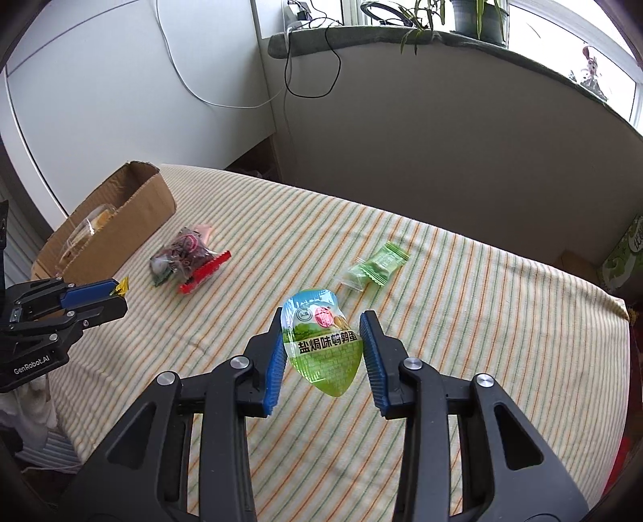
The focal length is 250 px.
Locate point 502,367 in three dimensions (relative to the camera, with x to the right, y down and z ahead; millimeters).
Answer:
(131, 83, 132)

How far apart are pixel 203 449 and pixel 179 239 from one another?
0.203 m

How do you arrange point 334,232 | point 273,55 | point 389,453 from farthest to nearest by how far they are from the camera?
point 273,55 > point 334,232 > point 389,453

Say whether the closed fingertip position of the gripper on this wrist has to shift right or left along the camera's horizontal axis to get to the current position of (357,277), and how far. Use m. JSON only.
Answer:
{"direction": "right", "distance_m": 0.024}

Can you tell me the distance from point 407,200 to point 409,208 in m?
0.027

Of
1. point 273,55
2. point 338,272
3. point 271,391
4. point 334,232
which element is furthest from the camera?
point 273,55

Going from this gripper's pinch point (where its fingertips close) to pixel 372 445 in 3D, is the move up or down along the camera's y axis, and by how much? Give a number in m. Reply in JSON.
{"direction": "down", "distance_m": 0.082}

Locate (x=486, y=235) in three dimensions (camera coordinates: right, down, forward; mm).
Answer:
(446, -49, 571)

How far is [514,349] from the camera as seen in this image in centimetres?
13.7

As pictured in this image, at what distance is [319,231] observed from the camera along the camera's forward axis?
0.233m

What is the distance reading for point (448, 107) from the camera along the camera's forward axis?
41.0 centimetres

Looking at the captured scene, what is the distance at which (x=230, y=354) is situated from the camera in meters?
0.165

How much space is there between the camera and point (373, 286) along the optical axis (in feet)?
0.627

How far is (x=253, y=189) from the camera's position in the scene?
29.0 cm

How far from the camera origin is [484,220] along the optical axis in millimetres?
546

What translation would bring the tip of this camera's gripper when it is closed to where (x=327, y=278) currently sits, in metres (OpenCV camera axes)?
(0.002, -0.017, 0.071)

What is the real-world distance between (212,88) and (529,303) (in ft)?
2.268

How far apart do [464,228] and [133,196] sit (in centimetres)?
71.3

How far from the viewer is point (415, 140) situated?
1.669 ft

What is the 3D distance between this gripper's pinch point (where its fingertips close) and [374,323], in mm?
32

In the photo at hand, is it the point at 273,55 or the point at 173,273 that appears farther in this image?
the point at 273,55

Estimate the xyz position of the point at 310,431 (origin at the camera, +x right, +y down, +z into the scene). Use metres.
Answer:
(-0.008, 0.113, 0.127)

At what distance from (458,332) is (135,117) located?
0.597m

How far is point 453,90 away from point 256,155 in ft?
2.078

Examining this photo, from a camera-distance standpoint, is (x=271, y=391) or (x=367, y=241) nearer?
(x=271, y=391)

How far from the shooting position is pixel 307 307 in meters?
0.108

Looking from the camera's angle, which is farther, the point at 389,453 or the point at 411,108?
the point at 411,108
